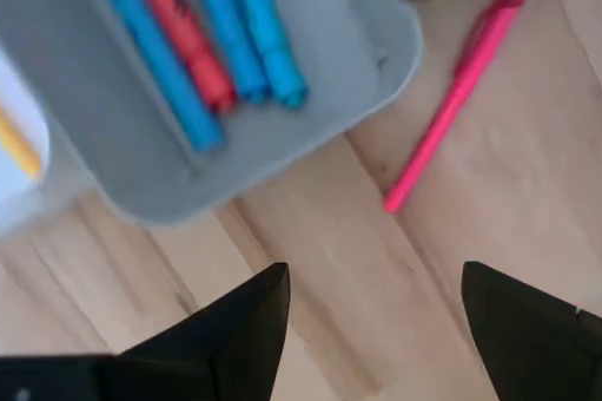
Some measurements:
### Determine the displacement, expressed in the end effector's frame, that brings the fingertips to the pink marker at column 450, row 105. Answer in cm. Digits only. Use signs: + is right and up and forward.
+4.7, +4.1, +12.1

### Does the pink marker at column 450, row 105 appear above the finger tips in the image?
Yes.

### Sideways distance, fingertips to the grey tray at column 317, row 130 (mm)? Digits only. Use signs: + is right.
-26

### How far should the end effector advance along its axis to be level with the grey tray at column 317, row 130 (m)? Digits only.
0.126

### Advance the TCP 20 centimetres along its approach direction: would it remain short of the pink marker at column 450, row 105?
No.

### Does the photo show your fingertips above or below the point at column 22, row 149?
Below.

